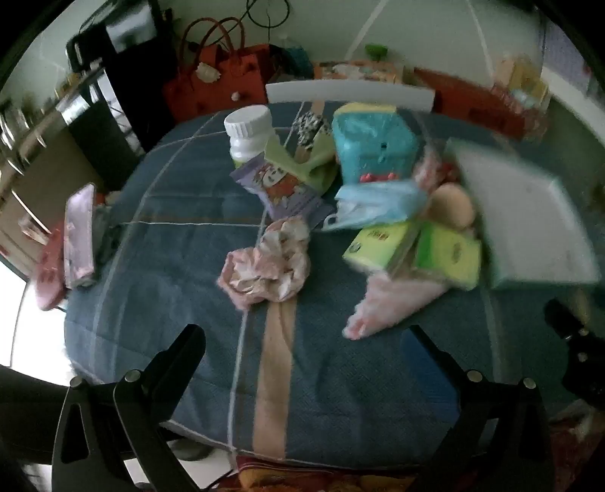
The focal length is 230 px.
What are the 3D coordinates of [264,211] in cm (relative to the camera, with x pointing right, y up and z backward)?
(-4.1, 5.4, -25.3)

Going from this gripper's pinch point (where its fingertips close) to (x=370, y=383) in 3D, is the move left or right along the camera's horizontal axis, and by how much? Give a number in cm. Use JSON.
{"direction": "right", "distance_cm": 5.3}

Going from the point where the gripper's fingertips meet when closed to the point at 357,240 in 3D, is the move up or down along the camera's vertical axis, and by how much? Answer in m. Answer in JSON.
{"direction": "up", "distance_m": 0.052}

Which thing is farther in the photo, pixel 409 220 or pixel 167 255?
pixel 167 255

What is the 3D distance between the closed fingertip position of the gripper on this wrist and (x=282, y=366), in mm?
62

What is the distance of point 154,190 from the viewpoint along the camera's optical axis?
292mm

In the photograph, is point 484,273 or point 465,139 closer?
point 484,273

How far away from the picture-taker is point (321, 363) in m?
0.167

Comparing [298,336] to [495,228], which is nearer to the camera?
[298,336]

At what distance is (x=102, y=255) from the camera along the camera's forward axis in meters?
0.240

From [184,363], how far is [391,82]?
2.216 ft

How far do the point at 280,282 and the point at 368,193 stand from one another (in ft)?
0.334

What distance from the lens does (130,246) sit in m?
0.241

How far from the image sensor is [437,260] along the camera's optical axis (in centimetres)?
16.9

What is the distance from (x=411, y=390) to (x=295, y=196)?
0.205m

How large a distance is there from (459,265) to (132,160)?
0.788 metres

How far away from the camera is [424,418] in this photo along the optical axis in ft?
0.435

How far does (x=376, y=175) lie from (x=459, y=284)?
12.7cm

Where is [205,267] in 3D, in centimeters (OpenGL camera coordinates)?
(-9.7, -0.6, -22.1)

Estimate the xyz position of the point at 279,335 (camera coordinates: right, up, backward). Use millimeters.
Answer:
(-18, -61, -181)

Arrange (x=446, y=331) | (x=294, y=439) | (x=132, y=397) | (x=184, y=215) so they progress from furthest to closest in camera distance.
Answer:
(x=184, y=215) > (x=446, y=331) > (x=294, y=439) > (x=132, y=397)

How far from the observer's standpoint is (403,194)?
167 millimetres

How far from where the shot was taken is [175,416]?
14.4cm

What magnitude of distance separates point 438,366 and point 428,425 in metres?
0.120

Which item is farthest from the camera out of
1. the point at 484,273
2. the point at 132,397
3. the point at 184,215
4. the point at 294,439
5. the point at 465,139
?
the point at 465,139

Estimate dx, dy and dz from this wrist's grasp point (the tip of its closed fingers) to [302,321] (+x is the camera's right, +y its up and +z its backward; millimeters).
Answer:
(1, -15, -56)

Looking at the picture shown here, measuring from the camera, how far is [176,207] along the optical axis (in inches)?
10.61
